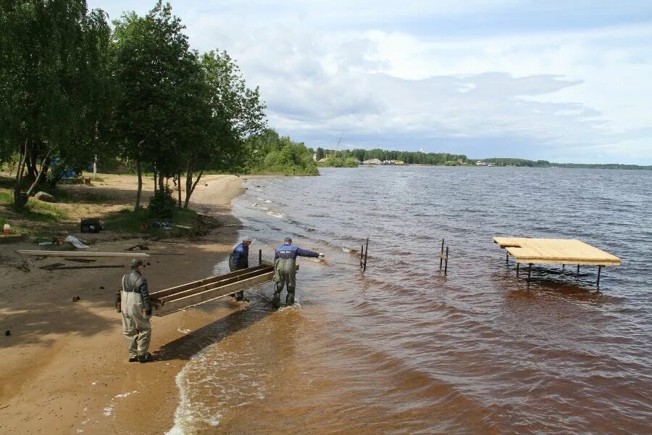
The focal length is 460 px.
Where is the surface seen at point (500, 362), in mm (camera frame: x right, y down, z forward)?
(4145, 3456, 11008)

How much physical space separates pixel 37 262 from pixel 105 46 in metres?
10.4

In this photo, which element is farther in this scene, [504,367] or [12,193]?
[12,193]

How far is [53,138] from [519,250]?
1913 cm

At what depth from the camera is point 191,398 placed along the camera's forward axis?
829 cm

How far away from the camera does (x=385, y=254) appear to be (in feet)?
79.1

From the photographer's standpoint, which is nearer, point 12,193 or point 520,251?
point 520,251

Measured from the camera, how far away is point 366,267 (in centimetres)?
2069

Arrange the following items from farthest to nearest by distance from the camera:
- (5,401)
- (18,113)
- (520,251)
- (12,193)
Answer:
(12,193)
(520,251)
(18,113)
(5,401)

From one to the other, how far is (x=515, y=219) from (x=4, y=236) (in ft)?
119

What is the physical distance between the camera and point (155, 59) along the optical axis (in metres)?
22.3

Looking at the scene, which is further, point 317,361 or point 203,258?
point 203,258

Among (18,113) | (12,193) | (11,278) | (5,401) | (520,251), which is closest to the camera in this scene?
(5,401)

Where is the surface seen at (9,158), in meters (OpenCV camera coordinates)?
(-12.19, -2.27, 17.80)

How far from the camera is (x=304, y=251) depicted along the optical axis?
45.3 feet

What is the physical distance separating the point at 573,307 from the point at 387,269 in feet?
24.6

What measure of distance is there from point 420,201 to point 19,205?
42.3m

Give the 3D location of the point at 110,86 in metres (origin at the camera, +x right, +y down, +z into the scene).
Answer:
(-8.87, -5.38, 19.05)

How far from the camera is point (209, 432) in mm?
7320

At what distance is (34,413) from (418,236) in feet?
82.0

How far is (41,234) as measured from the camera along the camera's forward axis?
61.4ft

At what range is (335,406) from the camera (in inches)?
332

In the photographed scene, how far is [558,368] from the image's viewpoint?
10914mm
